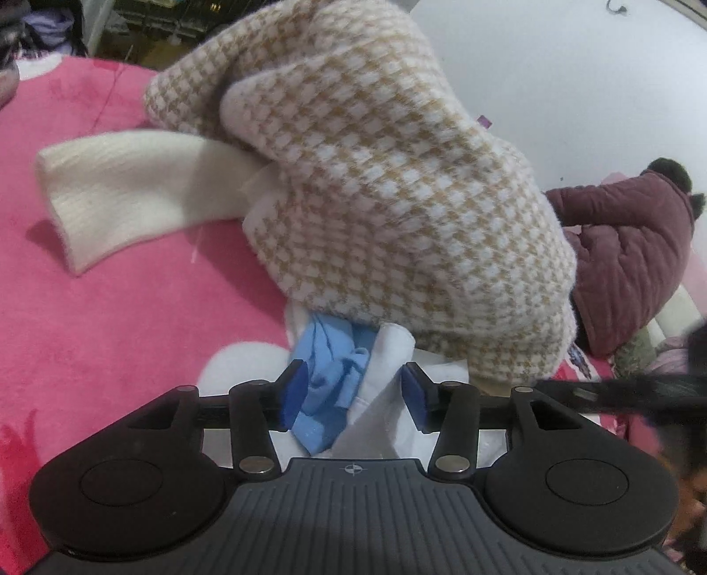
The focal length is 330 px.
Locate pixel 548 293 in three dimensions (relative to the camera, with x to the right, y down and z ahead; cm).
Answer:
(12.8, 0.2, 19.4)

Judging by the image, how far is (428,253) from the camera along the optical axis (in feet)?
0.547

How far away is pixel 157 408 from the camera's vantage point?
74 mm

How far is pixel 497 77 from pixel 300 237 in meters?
1.596

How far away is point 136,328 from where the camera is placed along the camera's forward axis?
0.474ft

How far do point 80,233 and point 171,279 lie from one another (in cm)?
6.5

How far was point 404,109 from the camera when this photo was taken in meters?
0.140

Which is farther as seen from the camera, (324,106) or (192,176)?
(192,176)

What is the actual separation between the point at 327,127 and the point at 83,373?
0.168 metres

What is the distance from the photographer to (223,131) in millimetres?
209

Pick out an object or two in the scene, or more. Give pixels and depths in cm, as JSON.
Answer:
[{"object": "pink blanket", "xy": [111, 319], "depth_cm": 13.7}, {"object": "white shirt", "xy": [393, 354], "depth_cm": 16.4}, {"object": "cream ribbed sleeve", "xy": [124, 195], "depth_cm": 15.7}, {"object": "crumpled blue cloth", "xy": [332, 372], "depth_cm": 16.2}, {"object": "maroon padded jacket", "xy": [632, 257], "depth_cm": 59.0}, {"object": "tan-and-white checked sweater", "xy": [380, 186], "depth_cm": 15.2}]

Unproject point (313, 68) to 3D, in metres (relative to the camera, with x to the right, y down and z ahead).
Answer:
(-0.021, -0.109, 0.135)

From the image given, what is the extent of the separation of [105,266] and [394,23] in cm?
21.7

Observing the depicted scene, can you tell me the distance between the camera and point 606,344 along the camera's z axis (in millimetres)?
660

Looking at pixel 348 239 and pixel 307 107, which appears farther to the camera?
pixel 348 239

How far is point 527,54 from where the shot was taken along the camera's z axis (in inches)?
44.50

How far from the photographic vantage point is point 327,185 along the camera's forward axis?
0.520 ft

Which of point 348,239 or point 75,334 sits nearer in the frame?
point 75,334
